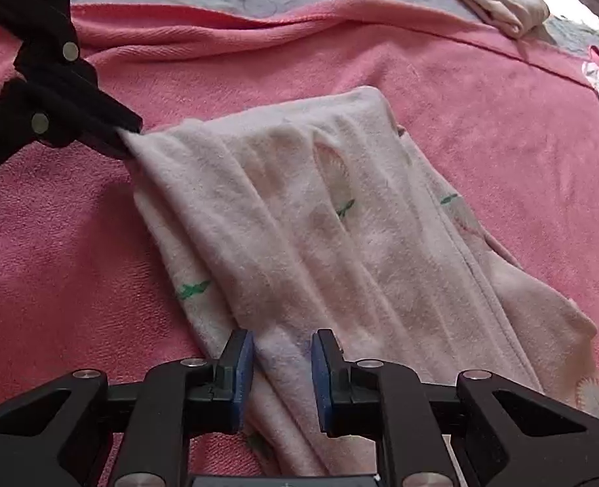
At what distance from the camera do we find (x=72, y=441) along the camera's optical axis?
2.55 inches

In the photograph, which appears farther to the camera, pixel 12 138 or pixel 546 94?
pixel 546 94

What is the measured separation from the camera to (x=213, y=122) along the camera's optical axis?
17.9 centimetres

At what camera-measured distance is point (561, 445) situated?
2.39 inches

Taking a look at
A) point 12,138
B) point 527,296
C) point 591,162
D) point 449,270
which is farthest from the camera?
point 591,162

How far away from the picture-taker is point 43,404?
0.074 meters

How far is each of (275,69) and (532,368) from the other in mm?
213

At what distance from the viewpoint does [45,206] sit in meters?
0.167

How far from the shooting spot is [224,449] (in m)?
0.154

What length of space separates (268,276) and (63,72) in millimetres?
101

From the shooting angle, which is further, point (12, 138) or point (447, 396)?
point (12, 138)

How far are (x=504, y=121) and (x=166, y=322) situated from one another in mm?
332

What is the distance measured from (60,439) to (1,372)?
96 mm

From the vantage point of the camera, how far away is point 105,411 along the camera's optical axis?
8.1cm

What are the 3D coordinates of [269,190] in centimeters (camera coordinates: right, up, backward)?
(-1.1, 1.9, -17.2)

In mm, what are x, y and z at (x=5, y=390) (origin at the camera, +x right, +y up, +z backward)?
(-95, -49, -133)

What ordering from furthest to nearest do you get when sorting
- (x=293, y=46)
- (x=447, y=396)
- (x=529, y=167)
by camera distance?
(x=529, y=167) → (x=293, y=46) → (x=447, y=396)

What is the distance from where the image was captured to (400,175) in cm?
20.4

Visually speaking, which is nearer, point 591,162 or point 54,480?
point 54,480

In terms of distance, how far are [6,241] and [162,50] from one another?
0.132 m

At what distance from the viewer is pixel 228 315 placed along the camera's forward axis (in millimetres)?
157

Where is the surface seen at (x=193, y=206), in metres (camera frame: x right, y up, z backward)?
(-0.036, 0.012, -0.160)
